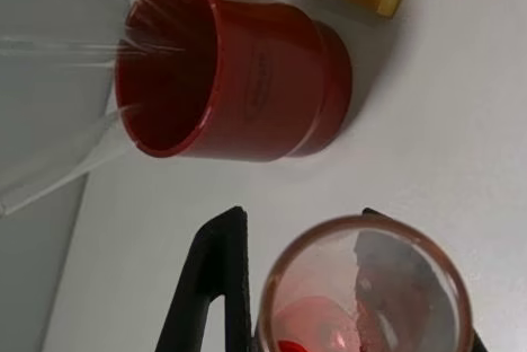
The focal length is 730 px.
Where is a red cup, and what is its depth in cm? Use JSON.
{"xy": [235, 97], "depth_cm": 30.5}
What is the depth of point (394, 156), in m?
0.34
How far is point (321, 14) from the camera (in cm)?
37.5
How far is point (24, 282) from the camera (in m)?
0.58
